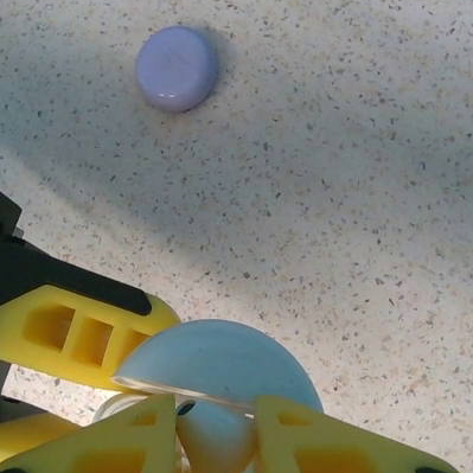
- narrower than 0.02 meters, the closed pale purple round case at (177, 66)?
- no
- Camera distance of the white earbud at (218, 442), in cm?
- ~8.4 centimeters
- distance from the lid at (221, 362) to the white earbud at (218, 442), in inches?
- ~0.6 inches
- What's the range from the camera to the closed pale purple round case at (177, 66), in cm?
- ~26.4 centimeters
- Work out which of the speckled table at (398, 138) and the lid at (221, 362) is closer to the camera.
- the lid
